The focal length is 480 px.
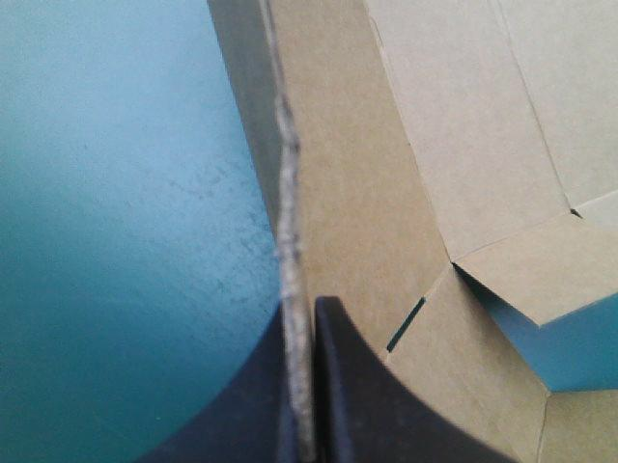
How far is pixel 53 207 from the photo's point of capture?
13.74 inches

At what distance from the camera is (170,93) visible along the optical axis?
0.367 m

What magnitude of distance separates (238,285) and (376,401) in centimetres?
26.9

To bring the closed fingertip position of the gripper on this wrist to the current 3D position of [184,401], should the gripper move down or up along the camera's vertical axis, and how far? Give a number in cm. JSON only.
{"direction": "down", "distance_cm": 9.7}

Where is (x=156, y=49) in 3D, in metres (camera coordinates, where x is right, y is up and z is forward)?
(-0.115, 0.124, 0.375)

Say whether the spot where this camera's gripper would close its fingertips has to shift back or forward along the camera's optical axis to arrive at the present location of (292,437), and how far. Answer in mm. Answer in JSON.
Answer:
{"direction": "back", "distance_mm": 55}

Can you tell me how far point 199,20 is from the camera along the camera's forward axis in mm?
380

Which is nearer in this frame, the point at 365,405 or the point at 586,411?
the point at 365,405

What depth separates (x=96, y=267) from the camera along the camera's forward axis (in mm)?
339

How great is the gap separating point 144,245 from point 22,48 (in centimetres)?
18.6

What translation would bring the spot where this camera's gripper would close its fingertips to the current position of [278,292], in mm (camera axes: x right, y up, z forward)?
(-20, -28, 212)

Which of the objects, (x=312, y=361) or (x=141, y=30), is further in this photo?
(x=141, y=30)

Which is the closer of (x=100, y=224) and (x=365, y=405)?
(x=365, y=405)

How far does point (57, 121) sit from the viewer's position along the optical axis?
0.364 m

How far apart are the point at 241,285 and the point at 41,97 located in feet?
0.695

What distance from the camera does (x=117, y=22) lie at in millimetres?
379

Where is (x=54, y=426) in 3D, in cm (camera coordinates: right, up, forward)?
(-16.4, -14.4, 31.6)

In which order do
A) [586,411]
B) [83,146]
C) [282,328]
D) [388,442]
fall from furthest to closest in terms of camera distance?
[83,146], [586,411], [282,328], [388,442]

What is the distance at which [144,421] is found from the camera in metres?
0.316

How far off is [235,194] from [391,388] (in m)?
0.283

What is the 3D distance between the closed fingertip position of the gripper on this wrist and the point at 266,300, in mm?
216

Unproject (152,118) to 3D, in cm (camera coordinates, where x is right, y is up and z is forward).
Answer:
(-11.6, 6.8, 36.3)

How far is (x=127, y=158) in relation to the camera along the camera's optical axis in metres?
0.357

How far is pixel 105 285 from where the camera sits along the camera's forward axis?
1.104 feet

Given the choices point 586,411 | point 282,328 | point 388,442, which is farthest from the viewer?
point 586,411

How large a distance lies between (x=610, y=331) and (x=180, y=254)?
0.976 feet

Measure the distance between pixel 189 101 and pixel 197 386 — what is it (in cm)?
20.6
